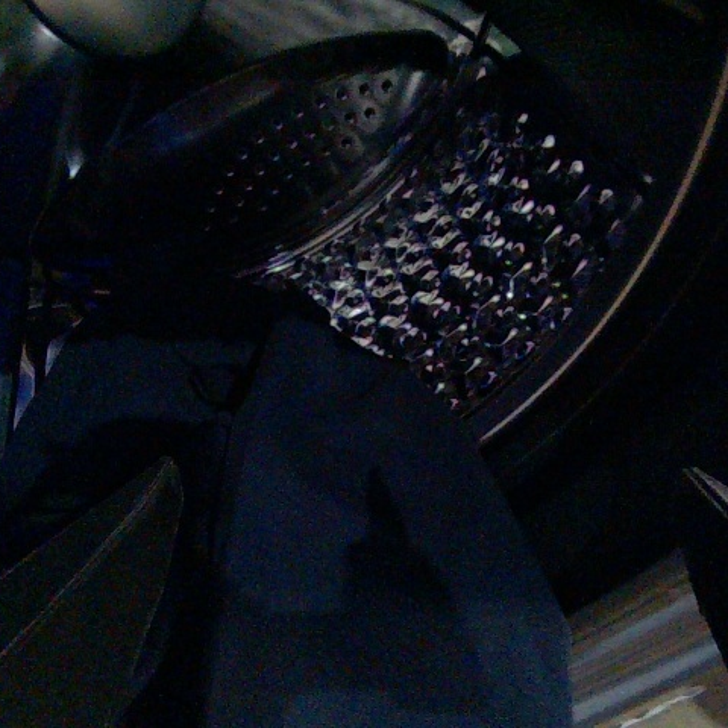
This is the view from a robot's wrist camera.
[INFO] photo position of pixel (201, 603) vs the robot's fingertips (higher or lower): lower
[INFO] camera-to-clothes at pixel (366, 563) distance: 0.205 m
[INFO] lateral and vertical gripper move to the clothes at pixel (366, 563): left by 0.010 m and down by 0.092 m
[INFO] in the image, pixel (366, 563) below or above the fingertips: below
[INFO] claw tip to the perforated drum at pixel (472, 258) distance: 0.368 m
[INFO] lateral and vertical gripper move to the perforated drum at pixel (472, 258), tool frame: right by 0.070 m and down by 0.084 m
